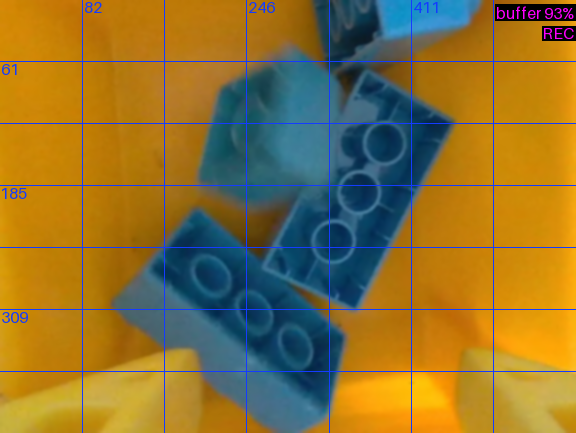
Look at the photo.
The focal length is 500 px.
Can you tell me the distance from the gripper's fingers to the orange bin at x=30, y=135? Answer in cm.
7.2 cm.
